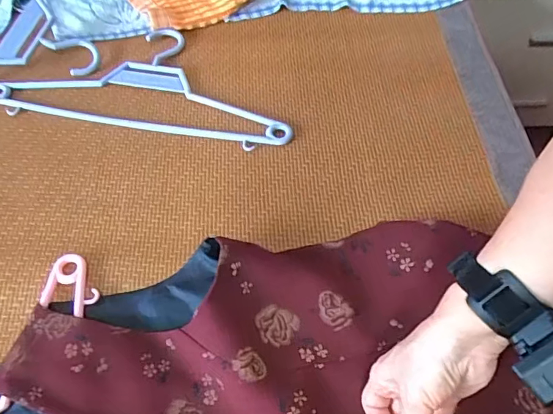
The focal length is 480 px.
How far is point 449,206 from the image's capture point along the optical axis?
0.565 meters

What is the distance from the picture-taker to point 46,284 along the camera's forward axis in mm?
483

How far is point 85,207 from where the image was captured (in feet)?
1.807

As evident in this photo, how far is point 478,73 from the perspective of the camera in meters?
0.678

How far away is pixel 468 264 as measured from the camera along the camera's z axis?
0.356m

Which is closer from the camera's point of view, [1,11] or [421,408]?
[421,408]

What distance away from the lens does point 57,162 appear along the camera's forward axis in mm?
578

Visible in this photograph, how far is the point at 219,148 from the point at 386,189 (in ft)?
0.694

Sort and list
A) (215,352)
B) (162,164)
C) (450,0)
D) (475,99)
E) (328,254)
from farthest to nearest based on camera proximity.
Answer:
1. (450,0)
2. (475,99)
3. (162,164)
4. (328,254)
5. (215,352)

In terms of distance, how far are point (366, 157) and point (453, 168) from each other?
10.3 centimetres

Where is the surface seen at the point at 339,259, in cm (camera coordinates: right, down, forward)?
(6.5, 5.5, 50.5)

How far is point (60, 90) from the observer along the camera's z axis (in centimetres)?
63.4

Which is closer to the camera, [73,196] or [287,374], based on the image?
[287,374]

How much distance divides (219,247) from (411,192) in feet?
0.799

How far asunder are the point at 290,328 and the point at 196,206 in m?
0.189

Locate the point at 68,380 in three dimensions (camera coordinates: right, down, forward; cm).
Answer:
(-18.9, 15.8, 42.2)

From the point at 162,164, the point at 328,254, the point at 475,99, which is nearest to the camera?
the point at 328,254

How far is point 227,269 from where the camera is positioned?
1.519 feet

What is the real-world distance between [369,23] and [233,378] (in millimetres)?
577

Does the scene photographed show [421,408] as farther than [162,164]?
No

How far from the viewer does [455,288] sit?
1.180 ft

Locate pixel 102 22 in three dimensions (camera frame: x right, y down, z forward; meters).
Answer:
(-0.265, -0.281, 0.711)

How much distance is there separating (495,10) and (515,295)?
751mm
